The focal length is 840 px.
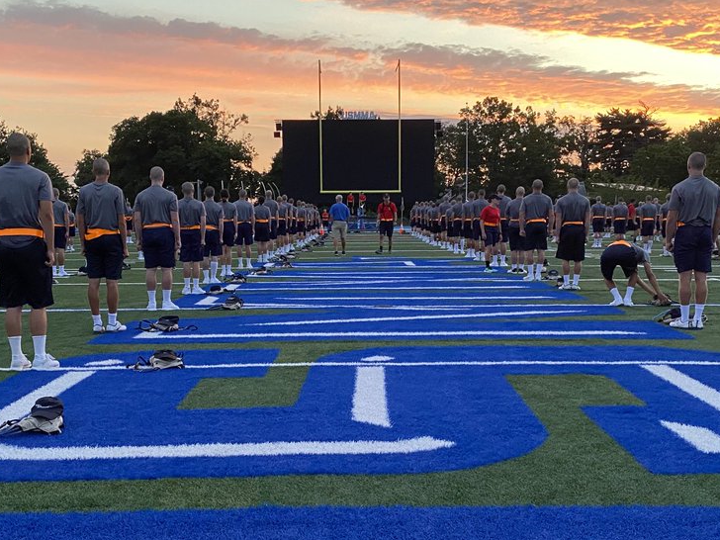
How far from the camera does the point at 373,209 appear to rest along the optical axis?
62.6m

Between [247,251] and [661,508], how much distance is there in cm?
1923

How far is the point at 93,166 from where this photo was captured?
9.78 meters

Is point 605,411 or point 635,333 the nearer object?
point 605,411

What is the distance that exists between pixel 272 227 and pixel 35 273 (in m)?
18.1

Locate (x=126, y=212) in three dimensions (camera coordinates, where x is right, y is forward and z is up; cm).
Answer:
(-292, 1060, 71)

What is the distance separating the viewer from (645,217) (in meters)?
28.9

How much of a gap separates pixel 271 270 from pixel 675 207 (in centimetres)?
1272

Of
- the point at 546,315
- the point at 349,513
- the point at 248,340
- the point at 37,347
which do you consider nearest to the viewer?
the point at 349,513

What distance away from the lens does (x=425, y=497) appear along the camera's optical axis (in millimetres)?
4203

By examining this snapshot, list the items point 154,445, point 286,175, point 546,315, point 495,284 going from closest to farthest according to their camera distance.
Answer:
point 154,445, point 546,315, point 495,284, point 286,175

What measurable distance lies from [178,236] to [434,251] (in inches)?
748

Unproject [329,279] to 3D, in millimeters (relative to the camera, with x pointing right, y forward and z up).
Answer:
(-670, 18723, -218)

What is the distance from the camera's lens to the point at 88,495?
169 inches

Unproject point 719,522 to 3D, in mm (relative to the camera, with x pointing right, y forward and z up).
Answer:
(1668, 3834, -1172)

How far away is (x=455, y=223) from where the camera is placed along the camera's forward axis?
30.1 metres

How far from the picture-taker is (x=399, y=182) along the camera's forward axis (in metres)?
51.7

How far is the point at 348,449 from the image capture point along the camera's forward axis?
5.08 metres

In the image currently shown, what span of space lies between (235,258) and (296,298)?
1198cm

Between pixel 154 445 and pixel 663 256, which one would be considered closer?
pixel 154 445

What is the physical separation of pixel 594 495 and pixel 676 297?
35.9 feet

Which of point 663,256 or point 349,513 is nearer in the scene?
point 349,513

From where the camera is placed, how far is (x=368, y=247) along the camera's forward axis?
34160mm
